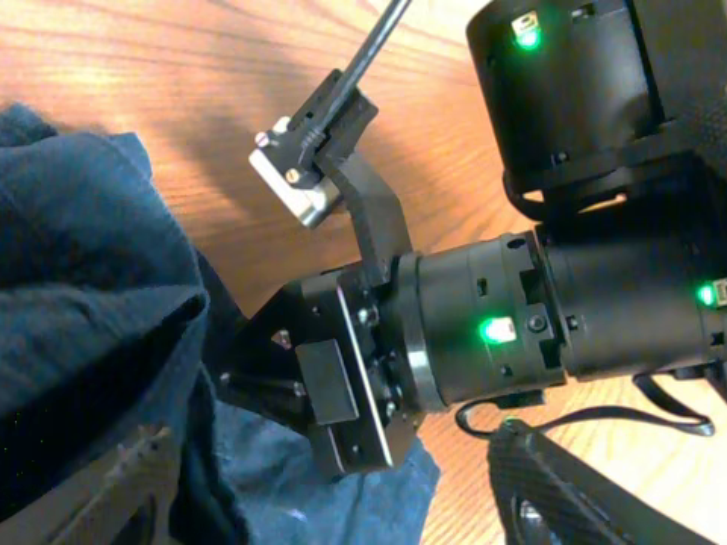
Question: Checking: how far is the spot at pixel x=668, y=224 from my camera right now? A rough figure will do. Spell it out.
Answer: fourteen centimetres

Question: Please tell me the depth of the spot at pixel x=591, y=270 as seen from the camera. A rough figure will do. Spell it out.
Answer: fourteen centimetres

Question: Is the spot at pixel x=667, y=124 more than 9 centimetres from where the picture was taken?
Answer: yes

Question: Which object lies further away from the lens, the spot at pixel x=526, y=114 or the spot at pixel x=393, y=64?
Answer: the spot at pixel x=393, y=64

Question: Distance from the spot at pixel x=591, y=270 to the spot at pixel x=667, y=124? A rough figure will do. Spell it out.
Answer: four centimetres

